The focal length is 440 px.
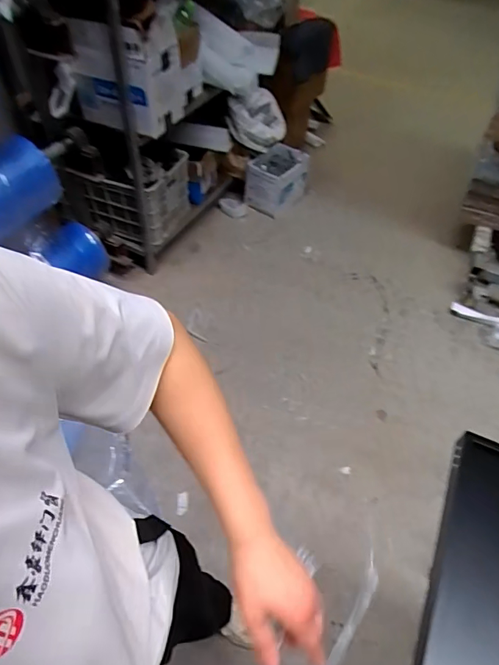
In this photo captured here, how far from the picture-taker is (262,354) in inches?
69.60

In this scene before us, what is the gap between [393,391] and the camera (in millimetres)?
1742

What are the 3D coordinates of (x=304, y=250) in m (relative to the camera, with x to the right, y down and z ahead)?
(0.282, -0.419, 2.226)

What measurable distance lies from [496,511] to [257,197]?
2077 mm

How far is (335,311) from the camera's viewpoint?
201.8 centimetres

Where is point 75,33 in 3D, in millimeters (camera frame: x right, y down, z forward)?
(-545, -936, 1362)

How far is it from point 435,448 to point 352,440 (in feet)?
1.085

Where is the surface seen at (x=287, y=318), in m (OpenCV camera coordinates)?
(0.169, -0.062, 1.965)

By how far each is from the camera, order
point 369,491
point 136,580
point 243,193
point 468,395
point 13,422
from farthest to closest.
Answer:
point 243,193, point 468,395, point 369,491, point 136,580, point 13,422

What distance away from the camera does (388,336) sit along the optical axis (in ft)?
6.203

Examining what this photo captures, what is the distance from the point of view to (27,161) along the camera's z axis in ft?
4.031

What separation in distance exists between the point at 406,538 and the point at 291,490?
38.1cm

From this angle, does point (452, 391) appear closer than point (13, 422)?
No

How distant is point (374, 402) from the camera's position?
1719 millimetres

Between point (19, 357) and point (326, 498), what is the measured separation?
1.379 m

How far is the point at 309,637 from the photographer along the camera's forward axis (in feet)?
1.258

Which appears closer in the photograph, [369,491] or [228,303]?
[369,491]

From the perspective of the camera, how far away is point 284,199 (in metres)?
2.388

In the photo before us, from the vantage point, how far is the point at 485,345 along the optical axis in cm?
182.6

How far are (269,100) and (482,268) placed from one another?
1354 mm

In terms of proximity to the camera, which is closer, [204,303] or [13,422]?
[13,422]

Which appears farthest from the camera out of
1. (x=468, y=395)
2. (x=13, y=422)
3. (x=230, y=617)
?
(x=468, y=395)

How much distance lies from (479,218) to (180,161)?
4.776ft
